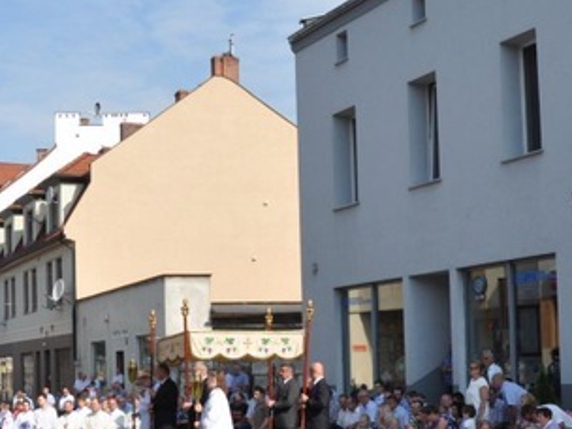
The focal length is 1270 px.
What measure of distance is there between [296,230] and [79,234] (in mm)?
7863

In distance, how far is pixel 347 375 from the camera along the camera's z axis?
87.8 ft

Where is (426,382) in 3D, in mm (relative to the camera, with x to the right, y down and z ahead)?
(2698, 3238, 24229)

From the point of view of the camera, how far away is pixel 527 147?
71.1 ft

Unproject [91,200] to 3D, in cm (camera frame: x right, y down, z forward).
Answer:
(-705, -50, 4608)

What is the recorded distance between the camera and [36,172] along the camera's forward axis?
6460cm

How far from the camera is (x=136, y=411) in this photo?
2476 cm

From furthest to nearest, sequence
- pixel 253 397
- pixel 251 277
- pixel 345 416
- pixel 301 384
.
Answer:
pixel 251 277, pixel 253 397, pixel 345 416, pixel 301 384

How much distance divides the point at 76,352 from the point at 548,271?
28.3 meters

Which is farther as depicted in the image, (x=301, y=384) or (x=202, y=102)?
(x=202, y=102)

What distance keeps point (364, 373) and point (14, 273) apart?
113 feet

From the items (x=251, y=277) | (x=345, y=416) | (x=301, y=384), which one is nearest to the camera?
(x=301, y=384)

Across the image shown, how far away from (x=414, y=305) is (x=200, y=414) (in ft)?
25.9

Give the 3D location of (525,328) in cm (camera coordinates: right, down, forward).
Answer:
(403, 191, 2122)

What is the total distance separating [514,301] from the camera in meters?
21.5

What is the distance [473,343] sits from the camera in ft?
74.9

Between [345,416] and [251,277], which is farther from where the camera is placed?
[251,277]

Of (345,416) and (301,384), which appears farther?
(345,416)

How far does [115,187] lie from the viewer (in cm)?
4621

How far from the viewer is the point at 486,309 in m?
22.3

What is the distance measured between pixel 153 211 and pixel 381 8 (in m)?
21.9

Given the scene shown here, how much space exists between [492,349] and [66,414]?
31.5 feet

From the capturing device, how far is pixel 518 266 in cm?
2148
